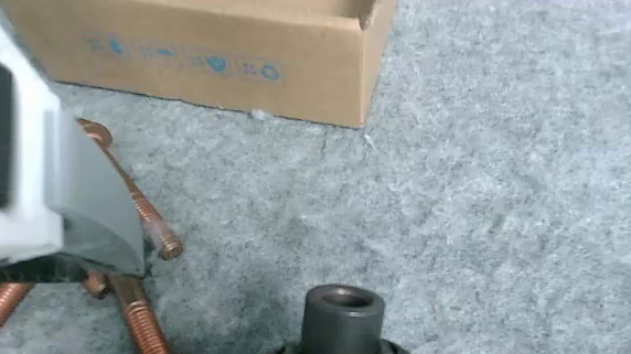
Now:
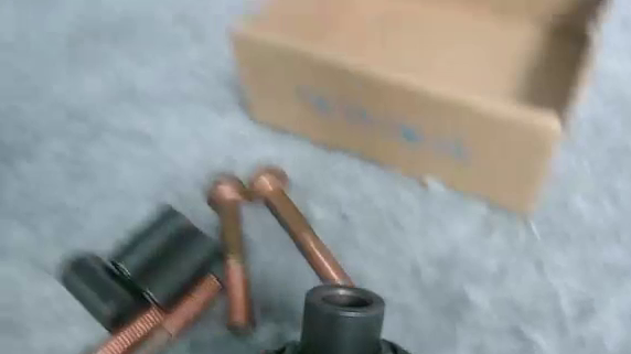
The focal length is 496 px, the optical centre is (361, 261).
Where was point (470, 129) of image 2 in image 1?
[273, 44]
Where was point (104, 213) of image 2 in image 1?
out of view
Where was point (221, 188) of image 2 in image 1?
hidden
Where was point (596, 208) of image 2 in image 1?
[428, 110]
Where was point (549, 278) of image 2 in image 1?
[389, 187]
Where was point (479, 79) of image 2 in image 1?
out of view
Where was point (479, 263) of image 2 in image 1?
[318, 186]
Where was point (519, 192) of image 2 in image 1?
[344, 105]
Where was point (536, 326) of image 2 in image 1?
[380, 237]
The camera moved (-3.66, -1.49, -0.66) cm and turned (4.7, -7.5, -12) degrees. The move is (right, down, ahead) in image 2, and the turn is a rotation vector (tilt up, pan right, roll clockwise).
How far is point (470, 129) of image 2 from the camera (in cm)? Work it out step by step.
Same point in image 1: (273, 44)
Lens distortion: small
Corrected for the turn = (273, 44) rotated by (-4.7, 7.5, 12) degrees = (381, 86)
Shift in x = 381 - 470 = -89 px
Pixels from centre = 381 - 361 = 20 px
Depth = (focal length * move right - pixels from centre * move ahead) / shift = (496 * (-3.66) - 20 * (-0.66)) / (-89) = (-1815.36 - (-13.2)) / (-89) = -1802.16 / (-89) = 20.2 cm
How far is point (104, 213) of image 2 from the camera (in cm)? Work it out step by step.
Same point in image 1: out of view, so can't triangulate
Depth by eye ≈ 23.4 cm
